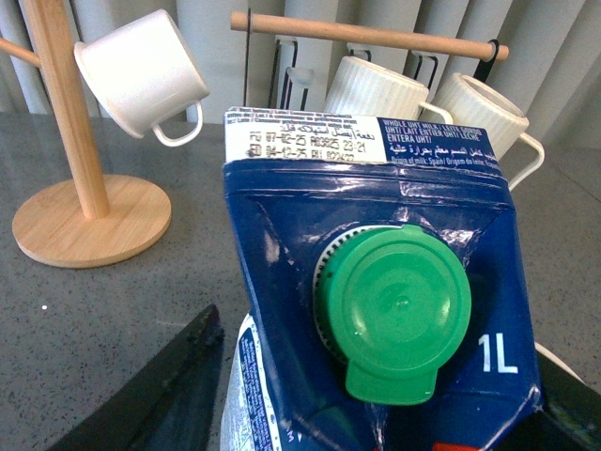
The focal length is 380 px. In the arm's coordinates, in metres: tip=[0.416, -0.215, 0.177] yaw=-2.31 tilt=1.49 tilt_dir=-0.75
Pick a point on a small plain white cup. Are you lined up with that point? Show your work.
Small plain white cup: pixel (142, 73)
Spot straight below the gripper: (333, 310)
Gap right in the picture ≈ -0.115 m
Gap up in the picture ≈ 0.191 m
Picture right, in the arm's axes = (cos(yaw), sin(yaw)) = (cos(-2.31), sin(-2.31)) = (-0.674, -0.739)
Picture up, in the arm's axes = (-sin(yaw), cos(yaw)) = (0.739, -0.674)
Move = gap right × picture right + gap up × picture up = -0.115 × (-0.674, -0.739) + 0.191 × (0.739, -0.674) = (0.219, -0.044) m
Target = tip + move = (0.416, -0.215) + (0.219, -0.044) = (0.635, -0.259) m
Distance to move = √(0.219² + (-0.044)²) = 0.223 m
Lined up (within 0.02 m)? 0.223 ≥ 0.02, so no
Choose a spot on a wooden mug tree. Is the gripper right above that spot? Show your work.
Wooden mug tree: pixel (79, 179)
Spot straight below the gripper: (333, 310)
Gap right in the picture ≈ -0.175 m
Gap up in the picture ≈ 0.202 m
Picture right, in the arm's axes = (cos(yaw), sin(yaw)) = (cos(-2.31), sin(-2.31)) = (-0.674, -0.739)
Picture up, in the arm's axes = (-sin(yaw), cos(yaw)) = (0.739, -0.674)
Move = gap right × picture right + gap up × picture up = -0.175 × (-0.674, -0.739) + 0.202 × (0.739, -0.674) = (0.267, -0.007) m
Target = tip + move = (0.416, -0.215) + (0.267, -0.007) = (0.683, -0.222) m
Distance to move = √(0.267² + (-0.007)²) = 0.267 m
Lined up (within 0.02 m)? 0.267 ≥ 0.02, so no
